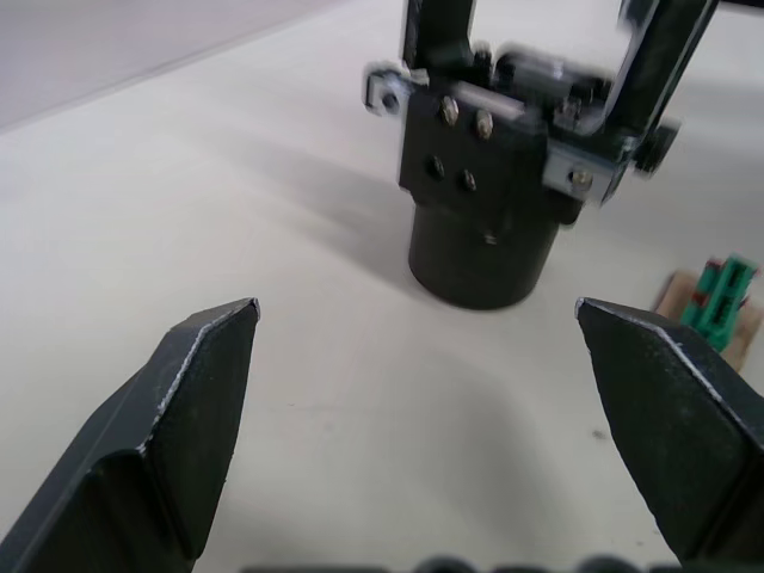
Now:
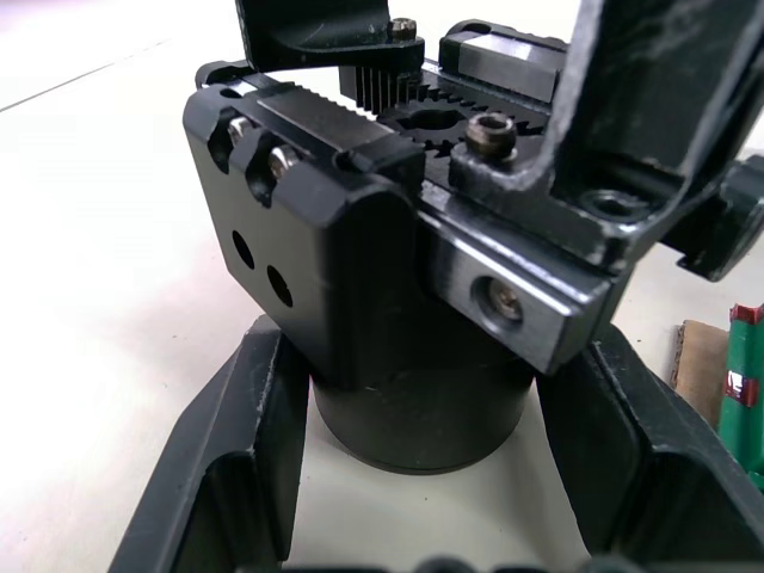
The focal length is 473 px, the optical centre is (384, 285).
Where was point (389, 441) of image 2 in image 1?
[504, 289]
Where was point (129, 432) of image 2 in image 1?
[329, 278]
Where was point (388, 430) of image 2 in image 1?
[506, 280]
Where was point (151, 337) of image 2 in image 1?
[332, 226]
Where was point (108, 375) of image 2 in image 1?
[307, 246]
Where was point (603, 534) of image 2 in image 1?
on the gripper
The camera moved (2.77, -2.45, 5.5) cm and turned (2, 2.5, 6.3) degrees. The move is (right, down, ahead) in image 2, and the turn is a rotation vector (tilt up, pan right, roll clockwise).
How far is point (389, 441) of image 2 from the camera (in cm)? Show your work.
Same point in image 1: (504, 289)
Lens distortion: small
Corrected for the turn = (504, 289) rotated by (-2, -2.5, -6.3) degrees = (483, 293)
Parallax in y = 293 - 441 = -148 px
Pixels from centre = 293 - 285 = 8 px
Depth = (focal length * move down - pixels from centre * move ahead) / parallax = (473 * (-2.45) - 8 * 5.5) / (-148) = (-1158.85 - 44) / (-148) = -1202.85 / (-148) = 8.1 cm
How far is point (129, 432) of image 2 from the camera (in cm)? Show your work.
Same point in image 1: (329, 278)
Lens distortion: small
Corrected for the turn = (329, 278) rotated by (-2, -2.5, -6.3) degrees = (308, 302)
Parallax in x = 308 - 129 = 179 px
Pixels from centre = 308 - 384 = -76 px
Depth = (focal length * move right - pixels from centre * move ahead) / parallax = (473 * 2.77 - (-76) * 5.5) / 179 = (1310.21 - (-418)) / 179 = 1728.21 / 179 = 9.7 cm
